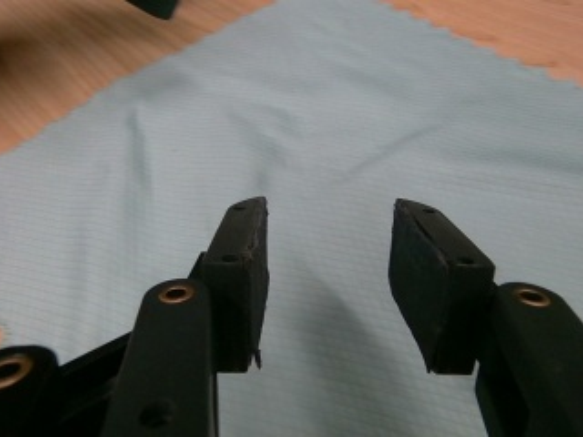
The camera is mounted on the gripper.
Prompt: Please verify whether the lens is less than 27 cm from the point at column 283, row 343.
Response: yes

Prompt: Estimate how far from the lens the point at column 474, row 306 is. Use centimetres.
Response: ~7.1 cm

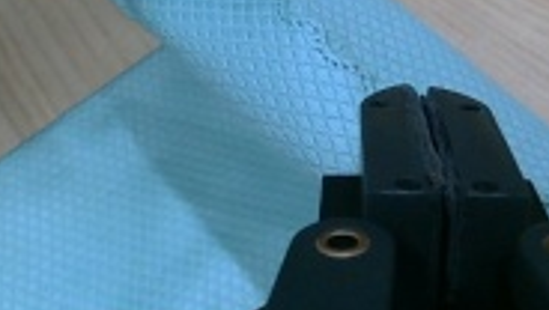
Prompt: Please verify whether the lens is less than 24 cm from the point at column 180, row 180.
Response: yes

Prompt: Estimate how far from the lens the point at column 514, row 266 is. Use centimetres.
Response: ~7.1 cm

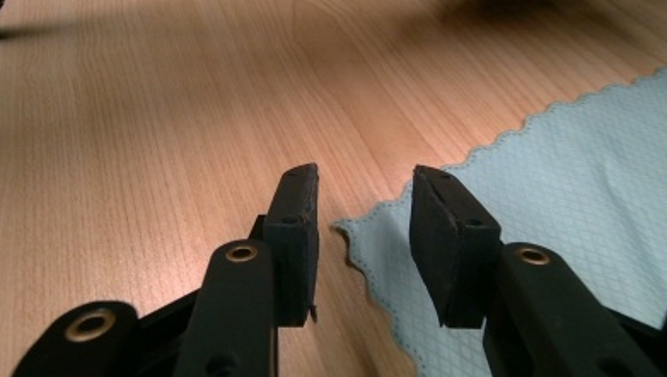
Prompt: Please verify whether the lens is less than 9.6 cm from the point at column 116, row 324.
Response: yes

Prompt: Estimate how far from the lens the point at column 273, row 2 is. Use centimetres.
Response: ~18.2 cm

